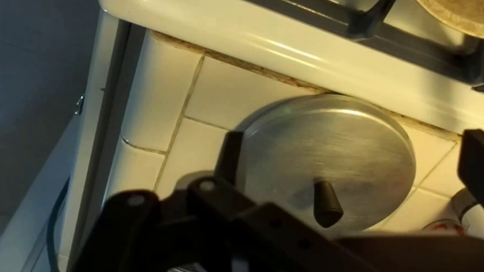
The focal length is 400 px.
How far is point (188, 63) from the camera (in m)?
0.28
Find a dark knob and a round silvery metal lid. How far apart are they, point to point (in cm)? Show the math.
Dark knob: at (327, 204), depth ≈ 29.5 cm
Round silvery metal lid: at (324, 137), depth ≈ 29.6 cm
Offset in the image plane ≈ 4.9 cm
Depth offset = 29.6 - 29.5 = 0.1 cm
Total distance = √(offset in the image plane² + depth offset²) = √(4.9² + 0.1²) = 4.9 cm
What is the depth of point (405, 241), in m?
0.09
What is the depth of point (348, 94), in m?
0.31
